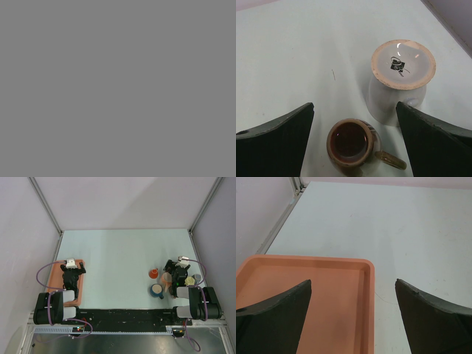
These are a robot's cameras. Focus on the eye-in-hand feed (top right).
<question>you're the gripper. is the upside-down mug seen at <400, 81> less than 0.02 m from your fingertips? Return a boolean.</question>
<answer>false</answer>
